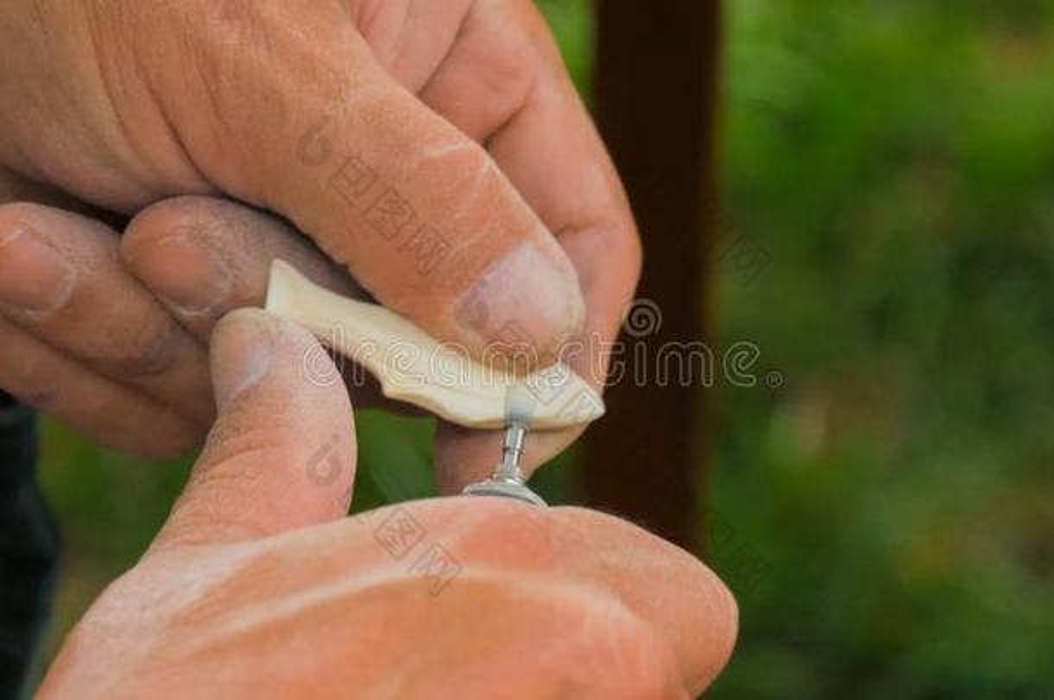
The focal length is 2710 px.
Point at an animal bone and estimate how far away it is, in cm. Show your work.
Position in the image: (425, 362)
Endpoints: (270, 296), (591, 420)
Span in the image = √((591 - 270)² + (420 - 296)²) = 344 px
Actual span ≈ 4.8 cm
Depth = focal length · actual span / span in the image = 2710 · 4.8 / 344 = 37.8 cm
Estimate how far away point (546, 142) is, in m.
0.419
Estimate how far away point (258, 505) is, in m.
0.328
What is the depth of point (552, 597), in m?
0.319
